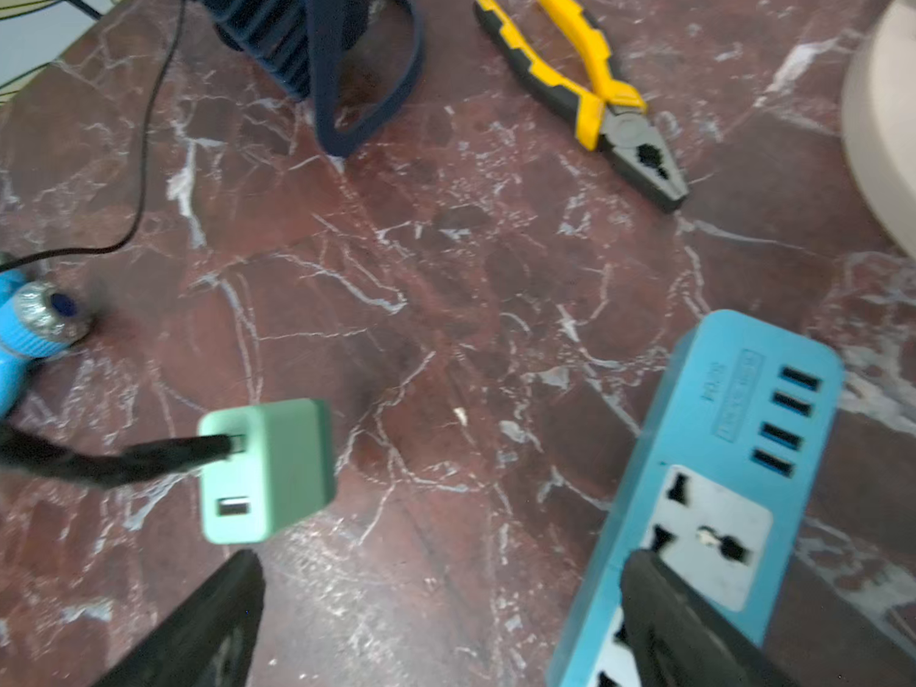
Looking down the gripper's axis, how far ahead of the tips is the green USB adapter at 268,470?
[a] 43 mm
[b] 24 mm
a
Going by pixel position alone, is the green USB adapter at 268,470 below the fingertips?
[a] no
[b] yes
a
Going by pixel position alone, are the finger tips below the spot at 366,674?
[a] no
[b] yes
a
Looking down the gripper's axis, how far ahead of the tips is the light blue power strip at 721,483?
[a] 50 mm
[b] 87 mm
a
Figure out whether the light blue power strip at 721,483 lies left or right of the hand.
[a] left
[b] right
b
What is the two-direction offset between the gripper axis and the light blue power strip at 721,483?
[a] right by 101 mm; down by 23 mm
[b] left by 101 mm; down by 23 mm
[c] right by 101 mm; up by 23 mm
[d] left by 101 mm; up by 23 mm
a
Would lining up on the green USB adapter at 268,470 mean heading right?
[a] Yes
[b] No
b
